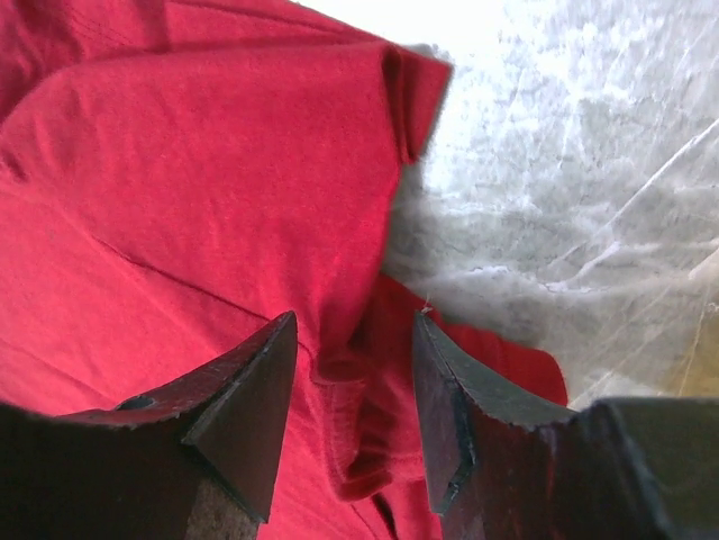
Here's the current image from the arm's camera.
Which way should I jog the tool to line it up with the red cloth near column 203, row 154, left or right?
left

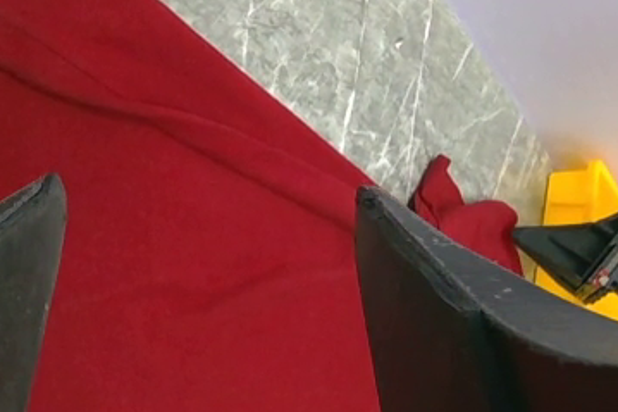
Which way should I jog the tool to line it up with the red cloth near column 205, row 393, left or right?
left

